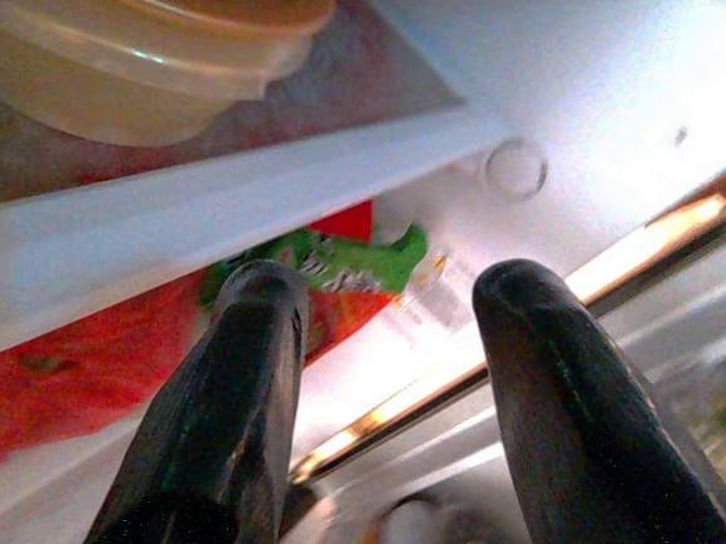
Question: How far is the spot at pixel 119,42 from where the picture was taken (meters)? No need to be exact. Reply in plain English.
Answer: The z-distance from the camera to the spot at pixel 119,42 is 0.11 m.

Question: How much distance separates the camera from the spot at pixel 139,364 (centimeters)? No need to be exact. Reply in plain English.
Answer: The depth of the spot at pixel 139,364 is 27 cm.

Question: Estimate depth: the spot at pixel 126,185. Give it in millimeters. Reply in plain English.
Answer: The estimated depth of the spot at pixel 126,185 from the camera is 143 mm.

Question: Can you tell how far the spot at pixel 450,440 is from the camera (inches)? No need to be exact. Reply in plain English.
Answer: Looking through the camera, the spot at pixel 450,440 is about 20 in away.

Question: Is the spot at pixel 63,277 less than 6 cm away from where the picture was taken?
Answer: nope

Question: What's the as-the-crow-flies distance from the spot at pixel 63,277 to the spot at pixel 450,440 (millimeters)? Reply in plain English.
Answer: Between the spot at pixel 63,277 and the spot at pixel 450,440, the distance is 446 mm.

